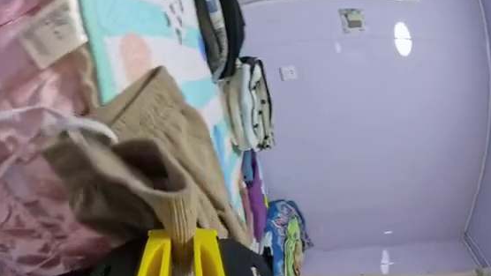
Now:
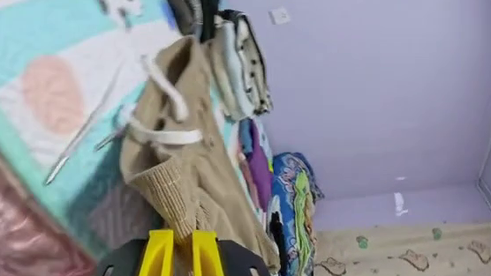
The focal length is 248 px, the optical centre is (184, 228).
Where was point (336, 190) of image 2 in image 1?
[324, 241]
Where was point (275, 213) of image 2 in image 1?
[267, 248]
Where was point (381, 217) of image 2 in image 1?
[368, 268]
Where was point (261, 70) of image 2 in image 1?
[268, 109]
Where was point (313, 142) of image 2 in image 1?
[307, 192]
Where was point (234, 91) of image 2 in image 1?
[243, 124]
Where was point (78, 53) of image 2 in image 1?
[152, 43]
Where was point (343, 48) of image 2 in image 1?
[342, 106]
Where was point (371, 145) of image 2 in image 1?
[361, 198]
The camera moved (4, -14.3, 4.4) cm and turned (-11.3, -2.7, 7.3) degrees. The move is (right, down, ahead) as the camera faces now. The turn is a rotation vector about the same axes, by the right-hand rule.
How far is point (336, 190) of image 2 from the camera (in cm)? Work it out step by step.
Match in image 1: (324, 241)
Lens distortion: too large to triangulate
Estimated depth ~ 227.2 cm
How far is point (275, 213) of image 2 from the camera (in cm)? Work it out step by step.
Match in image 1: (267, 248)
Lens distortion: small
Without the rotation = (267, 248) rotated by (11.3, 2.7, -7.3) degrees = (280, 187)
Shift in y = 187 - 213 = -26 px
Pixels from centre = 187 - 228 = -41 px
Depth = (focal length * move down - pixels from centre * move ahead) / shift = (248 * (-14.3) - (-41) * 4.4) / (-26) = (-3546.4 - (-180.4)) / (-26) = -3366 / (-26) = 129.5 cm
